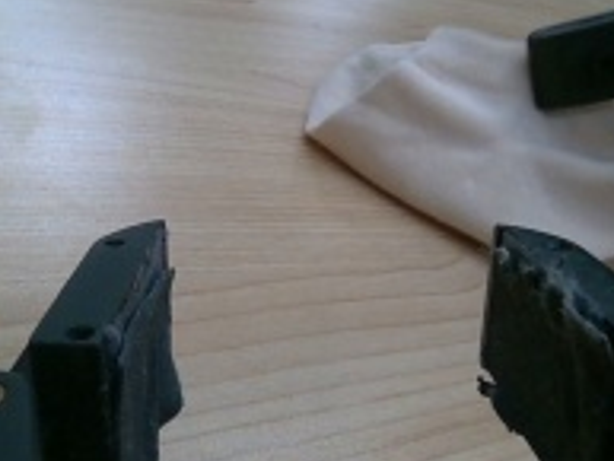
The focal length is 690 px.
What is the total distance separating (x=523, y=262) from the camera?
93mm

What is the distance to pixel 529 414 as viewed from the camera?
90 millimetres

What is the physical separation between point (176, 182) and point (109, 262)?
102mm

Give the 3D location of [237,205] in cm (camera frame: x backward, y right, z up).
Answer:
(-19.1, -2.0, 0.7)

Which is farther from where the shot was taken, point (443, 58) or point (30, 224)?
point (443, 58)

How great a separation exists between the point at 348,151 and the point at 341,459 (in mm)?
110

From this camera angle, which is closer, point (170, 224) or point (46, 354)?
point (46, 354)

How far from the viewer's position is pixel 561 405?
83 millimetres

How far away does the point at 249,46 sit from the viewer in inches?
10.49

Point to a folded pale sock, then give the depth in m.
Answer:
(475,138), 0.217 m

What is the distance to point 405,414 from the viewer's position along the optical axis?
0.518 feet

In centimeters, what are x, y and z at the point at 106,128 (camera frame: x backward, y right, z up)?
(-19.4, -5.7, 2.9)

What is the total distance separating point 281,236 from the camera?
18.8 cm

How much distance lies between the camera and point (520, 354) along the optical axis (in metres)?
0.092

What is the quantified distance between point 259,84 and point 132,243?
162mm

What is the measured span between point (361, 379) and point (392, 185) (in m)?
0.079

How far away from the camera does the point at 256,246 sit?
7.13 inches

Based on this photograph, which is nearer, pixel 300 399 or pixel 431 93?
pixel 300 399
